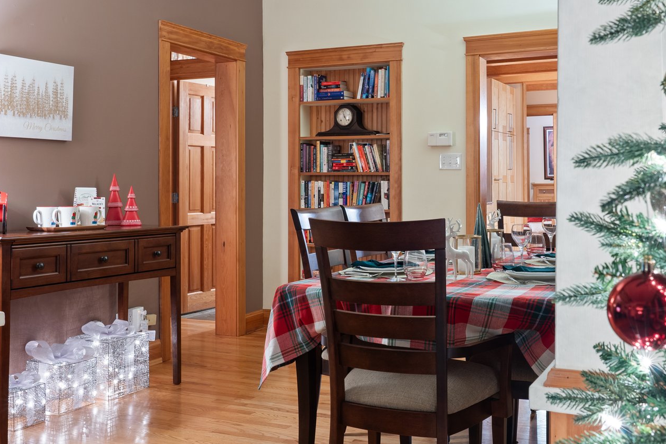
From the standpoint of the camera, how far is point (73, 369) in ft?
12.4

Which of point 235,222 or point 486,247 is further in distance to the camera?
point 235,222

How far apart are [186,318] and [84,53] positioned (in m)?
2.86

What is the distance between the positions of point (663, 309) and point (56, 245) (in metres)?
3.32

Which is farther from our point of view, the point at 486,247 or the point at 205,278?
the point at 205,278

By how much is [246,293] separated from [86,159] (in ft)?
6.28

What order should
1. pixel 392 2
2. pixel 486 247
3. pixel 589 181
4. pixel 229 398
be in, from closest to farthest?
pixel 589 181
pixel 486 247
pixel 229 398
pixel 392 2

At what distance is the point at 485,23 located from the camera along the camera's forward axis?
5.12 meters

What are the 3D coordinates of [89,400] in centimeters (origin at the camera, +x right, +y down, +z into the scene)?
(-132, 97, 391)

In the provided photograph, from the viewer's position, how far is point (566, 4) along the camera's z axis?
47.4 inches

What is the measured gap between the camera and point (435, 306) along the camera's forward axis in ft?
6.59

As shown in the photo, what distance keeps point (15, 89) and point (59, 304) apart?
1244 millimetres

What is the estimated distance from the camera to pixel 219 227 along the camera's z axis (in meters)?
5.77

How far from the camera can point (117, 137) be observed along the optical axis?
4.52 m

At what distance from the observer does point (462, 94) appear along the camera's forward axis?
5233mm

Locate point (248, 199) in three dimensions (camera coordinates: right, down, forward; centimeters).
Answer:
(-69, -19, 583)

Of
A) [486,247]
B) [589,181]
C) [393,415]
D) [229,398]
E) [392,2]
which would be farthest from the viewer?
[392,2]

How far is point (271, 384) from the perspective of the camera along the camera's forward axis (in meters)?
4.16

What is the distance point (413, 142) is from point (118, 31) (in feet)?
7.48

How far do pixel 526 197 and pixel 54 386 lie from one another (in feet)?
21.6

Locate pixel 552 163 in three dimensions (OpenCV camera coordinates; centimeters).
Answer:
(301, -80, 939)

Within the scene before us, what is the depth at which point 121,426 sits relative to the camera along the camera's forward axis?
3.47 meters
